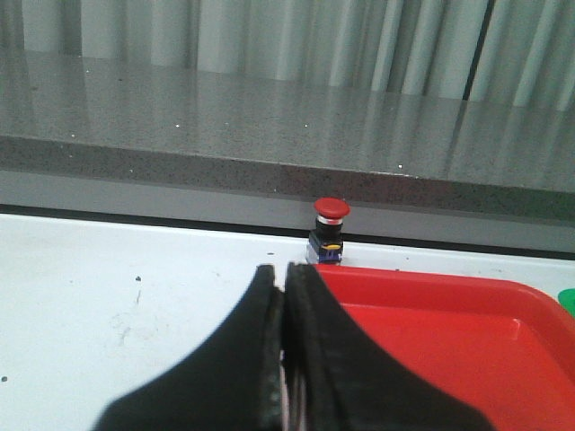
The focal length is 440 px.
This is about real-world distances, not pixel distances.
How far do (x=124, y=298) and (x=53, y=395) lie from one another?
0.111 meters

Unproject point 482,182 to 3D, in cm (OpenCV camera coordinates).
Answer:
(23.3, -1.5, 53.1)

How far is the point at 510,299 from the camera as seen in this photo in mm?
437

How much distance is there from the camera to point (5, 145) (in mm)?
498

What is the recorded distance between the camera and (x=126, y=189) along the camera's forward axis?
1.733ft

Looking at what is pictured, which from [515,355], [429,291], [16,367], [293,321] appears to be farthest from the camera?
[429,291]

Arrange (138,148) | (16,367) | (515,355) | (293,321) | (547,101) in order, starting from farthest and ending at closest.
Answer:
(547,101) > (138,148) > (515,355) > (16,367) > (293,321)

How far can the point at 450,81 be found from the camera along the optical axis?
3.763 ft

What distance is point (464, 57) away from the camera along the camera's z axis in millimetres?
1122

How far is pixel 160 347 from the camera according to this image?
0.356m

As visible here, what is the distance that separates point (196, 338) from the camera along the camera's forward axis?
1.214ft

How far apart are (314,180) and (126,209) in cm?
23.2

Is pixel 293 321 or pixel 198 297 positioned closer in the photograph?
pixel 293 321

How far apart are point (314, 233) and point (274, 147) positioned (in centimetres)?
14.3

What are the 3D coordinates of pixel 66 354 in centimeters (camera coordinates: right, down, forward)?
(-16.9, 12.1, 34.0)

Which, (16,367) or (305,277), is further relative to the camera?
(16,367)

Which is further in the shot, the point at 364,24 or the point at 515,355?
the point at 364,24

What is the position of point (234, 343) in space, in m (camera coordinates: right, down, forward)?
(-0.010, 0.026, 0.079)

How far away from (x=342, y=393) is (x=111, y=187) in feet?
1.684

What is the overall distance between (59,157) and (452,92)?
3.199 feet

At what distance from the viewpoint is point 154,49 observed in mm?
1094

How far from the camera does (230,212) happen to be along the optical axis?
54.5 centimetres

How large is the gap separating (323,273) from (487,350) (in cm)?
15.9
